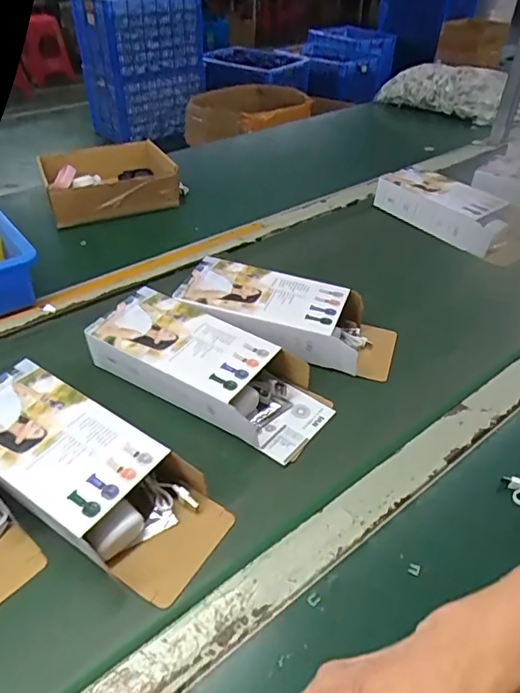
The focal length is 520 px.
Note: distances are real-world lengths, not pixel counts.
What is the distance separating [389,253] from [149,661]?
2.269 feet

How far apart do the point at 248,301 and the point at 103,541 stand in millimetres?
300

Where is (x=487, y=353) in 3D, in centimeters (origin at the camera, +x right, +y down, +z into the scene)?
(38.8, 1.1, 89.1)

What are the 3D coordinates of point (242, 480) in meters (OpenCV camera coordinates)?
(-0.016, 0.122, 0.472)

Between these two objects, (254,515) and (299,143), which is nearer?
(254,515)

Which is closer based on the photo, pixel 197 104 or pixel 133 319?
pixel 133 319

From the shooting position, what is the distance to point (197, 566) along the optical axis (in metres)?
0.41

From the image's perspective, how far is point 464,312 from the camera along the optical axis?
2.834ft

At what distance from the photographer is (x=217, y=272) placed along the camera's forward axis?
63.5 cm

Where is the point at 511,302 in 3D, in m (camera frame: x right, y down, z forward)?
(0.398, -0.070, 0.825)

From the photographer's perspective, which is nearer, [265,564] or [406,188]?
[265,564]

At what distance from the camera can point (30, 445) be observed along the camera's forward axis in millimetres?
436

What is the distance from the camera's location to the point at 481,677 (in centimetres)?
25.6

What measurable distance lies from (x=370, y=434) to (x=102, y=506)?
0.874ft

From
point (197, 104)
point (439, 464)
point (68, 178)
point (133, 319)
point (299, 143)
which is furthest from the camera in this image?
point (197, 104)

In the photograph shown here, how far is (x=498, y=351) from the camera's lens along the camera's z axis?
2.889 ft

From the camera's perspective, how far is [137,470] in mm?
420

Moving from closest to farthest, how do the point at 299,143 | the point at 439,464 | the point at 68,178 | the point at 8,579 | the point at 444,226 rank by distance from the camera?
the point at 8,579 → the point at 439,464 → the point at 444,226 → the point at 68,178 → the point at 299,143

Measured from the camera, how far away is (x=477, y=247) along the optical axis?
0.78 meters

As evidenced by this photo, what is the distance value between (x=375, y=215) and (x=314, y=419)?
0.49 m

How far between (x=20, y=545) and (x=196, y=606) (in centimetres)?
15.5

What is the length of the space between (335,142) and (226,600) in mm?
874

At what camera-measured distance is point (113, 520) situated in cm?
41.0
